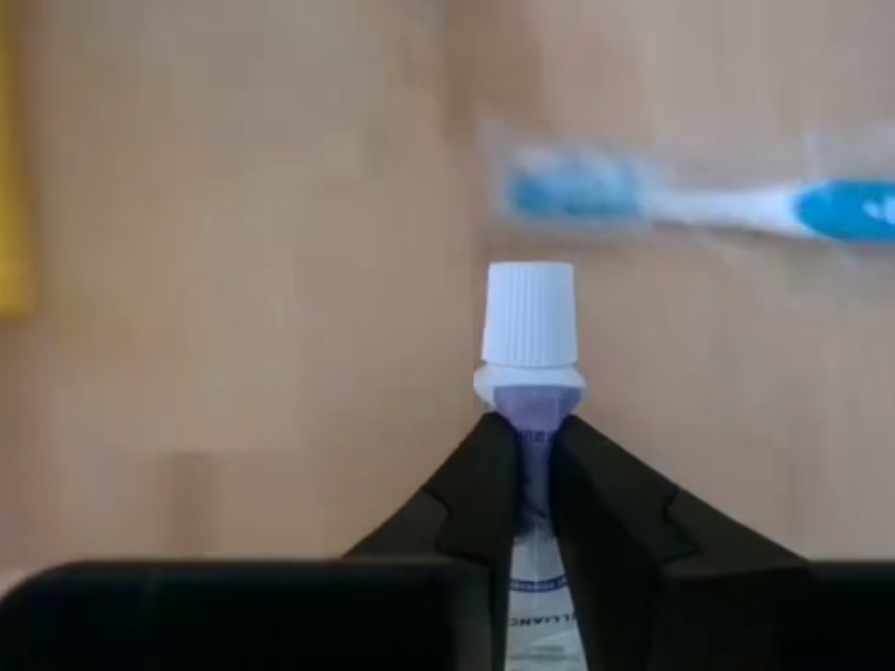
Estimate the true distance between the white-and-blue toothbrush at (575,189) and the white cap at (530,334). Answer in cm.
The distance is about 5.9 centimeters.
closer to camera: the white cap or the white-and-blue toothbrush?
The white cap sits closer.
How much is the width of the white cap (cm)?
Close to 1.5 centimeters.
